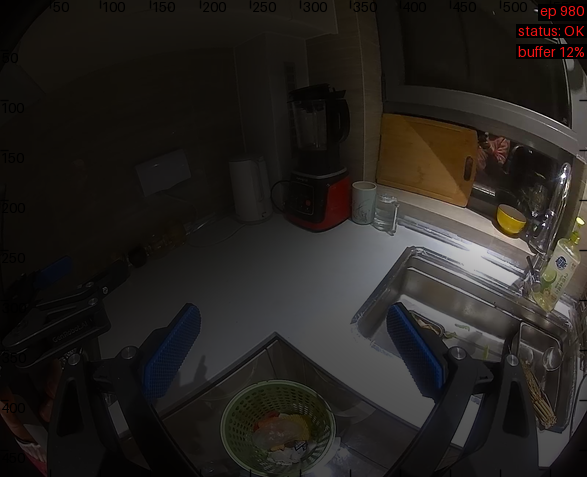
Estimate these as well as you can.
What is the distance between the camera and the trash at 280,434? 0.470 m
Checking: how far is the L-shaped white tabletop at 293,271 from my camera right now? 0.613 m
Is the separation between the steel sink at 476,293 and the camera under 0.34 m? No
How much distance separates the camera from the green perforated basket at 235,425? 0.429 m
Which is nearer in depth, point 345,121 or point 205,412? Point 205,412
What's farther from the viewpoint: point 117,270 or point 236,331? Point 236,331
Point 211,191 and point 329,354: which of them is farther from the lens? Point 211,191
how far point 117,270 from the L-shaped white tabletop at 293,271 0.501 m
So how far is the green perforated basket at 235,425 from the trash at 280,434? 0.142 m
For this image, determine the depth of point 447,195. 0.698 m
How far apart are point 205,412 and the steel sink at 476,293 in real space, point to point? 0.827 m
